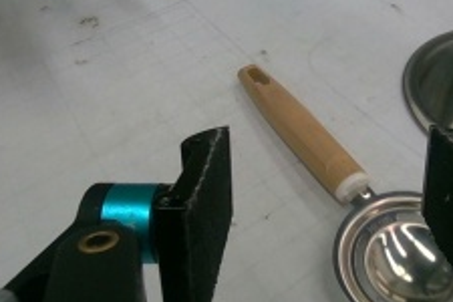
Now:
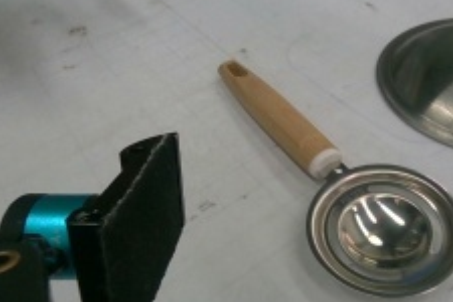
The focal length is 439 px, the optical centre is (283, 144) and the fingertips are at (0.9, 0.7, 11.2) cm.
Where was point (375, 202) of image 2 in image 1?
[404, 233]
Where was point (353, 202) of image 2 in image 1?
[381, 231]
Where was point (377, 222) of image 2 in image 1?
[407, 256]
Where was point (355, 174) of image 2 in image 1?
[383, 200]
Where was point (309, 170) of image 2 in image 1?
[335, 193]
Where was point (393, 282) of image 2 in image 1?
out of view
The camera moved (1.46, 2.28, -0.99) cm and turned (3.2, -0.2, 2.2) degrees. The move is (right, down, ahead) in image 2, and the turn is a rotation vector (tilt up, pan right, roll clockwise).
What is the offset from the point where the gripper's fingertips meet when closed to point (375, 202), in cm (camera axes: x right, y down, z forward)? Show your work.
In image 1: (404, 233)
Lens distortion: small
Corrected for the turn = (404, 233) rotated by (-3.2, 0.2, -2.2) degrees = (411, 254)
Parallax in y = 254 - 202 = 52 px
Pixels from centre = 254 - 144 = 110 px
Depth = (focal length * move down - pixels from centre * move ahead) / parallax = (439 * 2.28 - 110 * (-0.99)) / 52 = (1000.92 - (-108.9)) / 52 = 1109.82 / 52 = 21.3 cm
Right of the camera = (x - centre x) * depth / focal length = (375 - 283) * 21.3 / 439 = 4.5 cm
Down from the camera = (y - centre y) * depth / focal length = (202 - 144) * 21.3 / 439 = 2.8 cm
Offset = (right, down, depth) - fingertips = (4.5, 2.8, 21.3) - (0.9, 0.7, 11.2) = (3.6, 2.1, 10.1) cm
Between the fingers? no
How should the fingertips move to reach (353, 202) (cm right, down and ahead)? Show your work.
In image 1: (381, 231)
Lens distortion: small
Corrected for the turn = (381, 231) rotated by (-3.2, 0.2, -2.2) degrees = (388, 253)
Parallax in y = 253 - 202 = 51 px
Pixels from centre = 253 - 144 = 109 px
Depth = (focal length * move down - pixels from centre * move ahead) / parallax = (439 * 2.28 - 109 * (-0.99)) / 51 = (1000.92 - (-107.91)) / 51 = 1108.83 / 51 = 21.7 cm
Right of the camera = (x - centre x) * depth / focal length = (353 - 283) * 21.7 / 439 = 3.5 cm
Down from the camera = (y - centre y) * depth / focal length = (202 - 144) * 21.7 / 439 = 2.9 cm
Offset = (right, down, depth) - fingertips = (3.5, 2.9, 21.7) - (0.9, 0.7, 11.2) = (2.6, 2.2, 10.5) cm
Between the fingers? no
